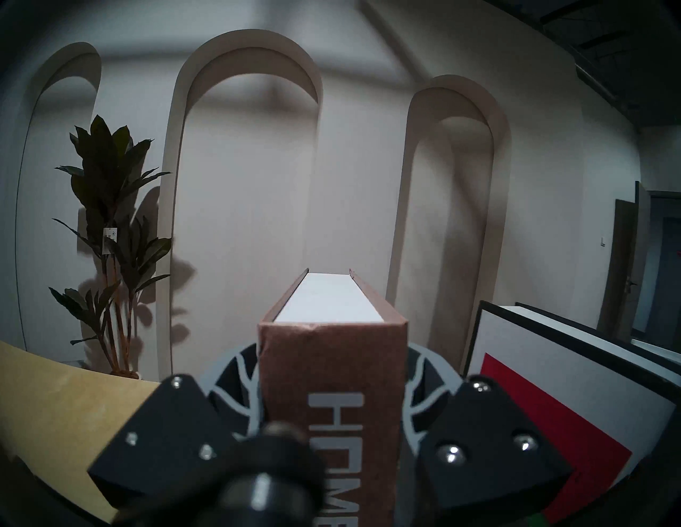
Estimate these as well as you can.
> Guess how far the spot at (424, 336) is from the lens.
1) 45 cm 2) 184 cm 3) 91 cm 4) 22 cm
2) 184 cm
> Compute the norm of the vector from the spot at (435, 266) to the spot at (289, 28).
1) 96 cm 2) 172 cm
2) 172 cm
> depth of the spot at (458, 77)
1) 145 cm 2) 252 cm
1) 145 cm
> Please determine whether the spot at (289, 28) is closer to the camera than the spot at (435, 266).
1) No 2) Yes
2) Yes
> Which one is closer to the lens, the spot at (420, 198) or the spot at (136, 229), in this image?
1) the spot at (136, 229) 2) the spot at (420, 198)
1) the spot at (136, 229)
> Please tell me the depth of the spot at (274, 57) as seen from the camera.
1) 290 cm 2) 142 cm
2) 142 cm
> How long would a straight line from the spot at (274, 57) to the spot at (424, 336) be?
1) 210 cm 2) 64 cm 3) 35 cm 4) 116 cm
1) 210 cm
